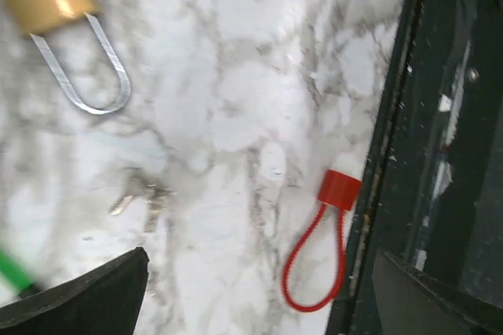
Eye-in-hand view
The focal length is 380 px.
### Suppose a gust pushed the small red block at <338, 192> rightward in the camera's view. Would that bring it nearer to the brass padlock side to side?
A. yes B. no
B

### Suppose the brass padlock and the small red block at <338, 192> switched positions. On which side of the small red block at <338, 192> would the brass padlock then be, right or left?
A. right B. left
A

